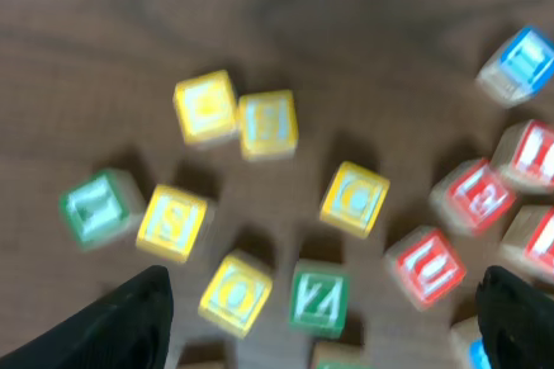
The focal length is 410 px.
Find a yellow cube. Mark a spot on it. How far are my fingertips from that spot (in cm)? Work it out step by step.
Where the fingertips would meet: at (318, 291), depth ~ 9.5 cm
Yellow cube: at (358, 190), depth ~ 22.7 cm
Forward = object depth - fingertip depth = 22.7 - 9.5 = 13.2 cm
Right of the fingertips ~ 2.1 cm
Down from the fingertips ~ -0.9 cm
Distance = sqrt(forward**2 + right**2 + down**2) = sqrt(13.2**2 + 2.1**2 + (-0.9)**2) = 13.4 cm
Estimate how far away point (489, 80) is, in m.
0.265
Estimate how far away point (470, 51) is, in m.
0.274
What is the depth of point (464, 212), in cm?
22.9
